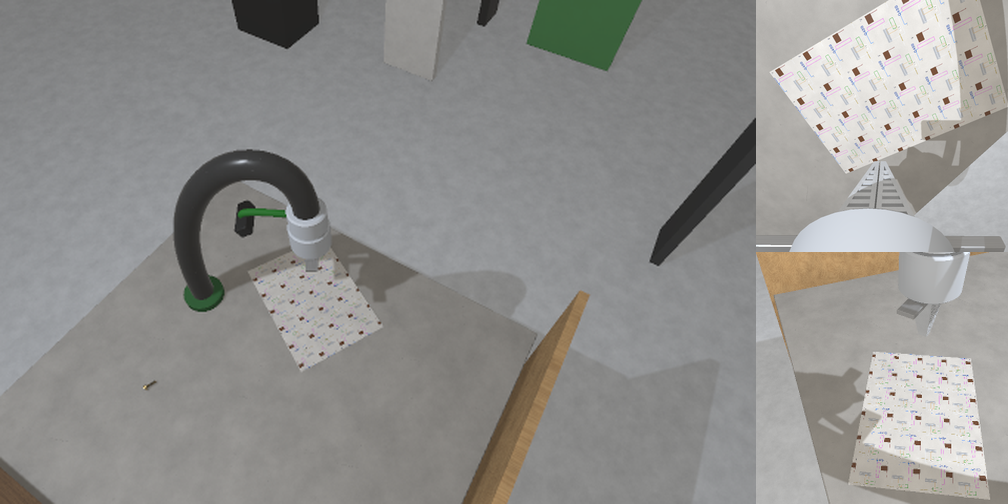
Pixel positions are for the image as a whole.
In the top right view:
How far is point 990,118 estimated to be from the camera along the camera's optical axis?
0.323 meters

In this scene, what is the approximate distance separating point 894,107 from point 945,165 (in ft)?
0.477

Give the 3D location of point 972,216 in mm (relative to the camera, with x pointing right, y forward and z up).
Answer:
(600, 1348, -596)

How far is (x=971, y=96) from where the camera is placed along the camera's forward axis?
1.010ft

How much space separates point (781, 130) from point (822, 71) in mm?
128

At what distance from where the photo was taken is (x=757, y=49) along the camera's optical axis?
0.292 metres

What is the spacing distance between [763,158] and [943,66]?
34.5 centimetres

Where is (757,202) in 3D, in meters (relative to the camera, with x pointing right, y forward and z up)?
(-0.256, 0.429, -0.158)

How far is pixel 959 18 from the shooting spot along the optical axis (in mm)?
263

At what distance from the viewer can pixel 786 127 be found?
0.346 m

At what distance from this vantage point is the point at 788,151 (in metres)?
0.368

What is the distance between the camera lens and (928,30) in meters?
0.270

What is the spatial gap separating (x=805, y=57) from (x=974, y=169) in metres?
1.148

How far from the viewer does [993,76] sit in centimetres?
29.3

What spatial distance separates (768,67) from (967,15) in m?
0.284

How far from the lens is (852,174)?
1.261ft

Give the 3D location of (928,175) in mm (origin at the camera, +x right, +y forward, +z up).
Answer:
(87, 379, -92)
